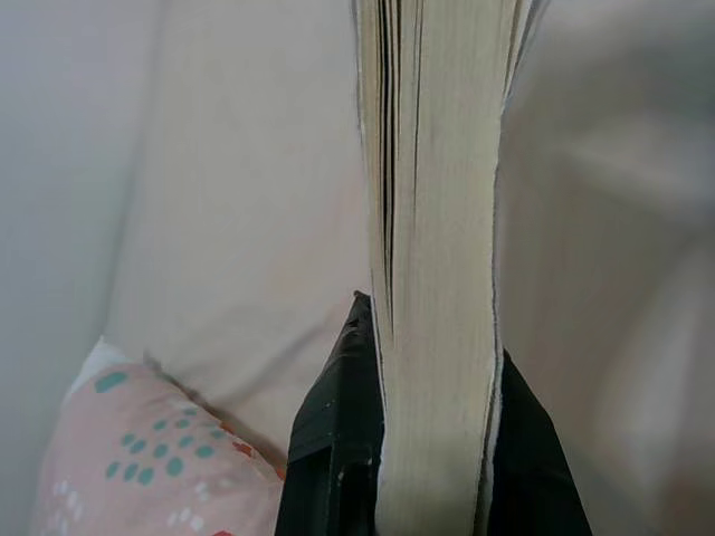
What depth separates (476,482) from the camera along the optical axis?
0.062 meters

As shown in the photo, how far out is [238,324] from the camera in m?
0.515

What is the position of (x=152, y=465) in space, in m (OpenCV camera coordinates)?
(-0.171, 0.161, 0.379)

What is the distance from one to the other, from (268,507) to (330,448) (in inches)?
11.77

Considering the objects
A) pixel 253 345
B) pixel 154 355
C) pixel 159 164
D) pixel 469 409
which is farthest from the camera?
pixel 159 164

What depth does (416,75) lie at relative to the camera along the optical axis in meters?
0.064

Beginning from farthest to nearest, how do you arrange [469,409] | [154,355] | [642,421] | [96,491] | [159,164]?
[159,164], [154,355], [96,491], [642,421], [469,409]

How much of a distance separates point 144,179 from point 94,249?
0.522 ft

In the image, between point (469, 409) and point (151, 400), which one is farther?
point (151, 400)

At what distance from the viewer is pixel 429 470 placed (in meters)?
0.062

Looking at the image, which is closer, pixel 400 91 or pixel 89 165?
pixel 400 91

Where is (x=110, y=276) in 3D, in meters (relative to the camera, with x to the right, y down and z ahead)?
(-0.472, 0.012, 0.870)

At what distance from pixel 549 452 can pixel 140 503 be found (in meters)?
0.367

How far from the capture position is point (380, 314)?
2.58 inches

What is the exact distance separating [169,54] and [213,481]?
83.2cm

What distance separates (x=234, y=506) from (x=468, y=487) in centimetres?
30.7

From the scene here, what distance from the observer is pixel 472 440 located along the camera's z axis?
0.202 feet

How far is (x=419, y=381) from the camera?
6.3cm

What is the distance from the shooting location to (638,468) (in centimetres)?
23.3

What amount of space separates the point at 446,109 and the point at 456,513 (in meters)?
0.055

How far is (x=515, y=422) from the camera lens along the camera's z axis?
68 mm

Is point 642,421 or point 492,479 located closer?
point 492,479

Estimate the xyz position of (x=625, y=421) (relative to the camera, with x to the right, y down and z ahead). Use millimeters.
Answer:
(138, 79, 239)
